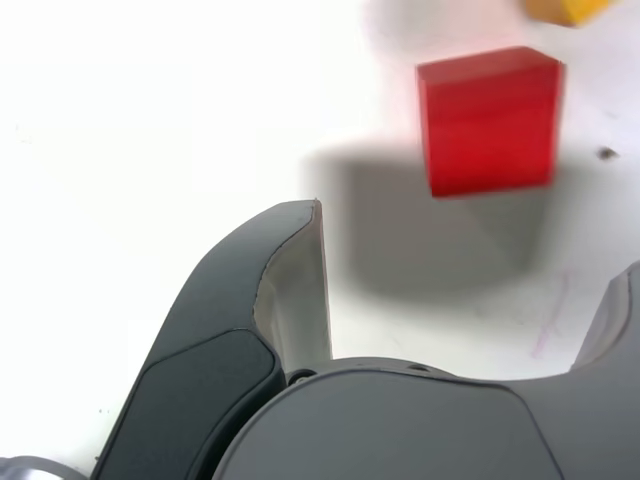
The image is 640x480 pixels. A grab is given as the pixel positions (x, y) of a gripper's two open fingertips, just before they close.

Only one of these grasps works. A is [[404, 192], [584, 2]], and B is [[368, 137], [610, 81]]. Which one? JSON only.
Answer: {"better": "B", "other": "blocked"}

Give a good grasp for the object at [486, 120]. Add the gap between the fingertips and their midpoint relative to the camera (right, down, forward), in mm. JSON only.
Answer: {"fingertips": [[391, 125], [564, 107]], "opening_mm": 63, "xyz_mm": [60, -47, 148]}

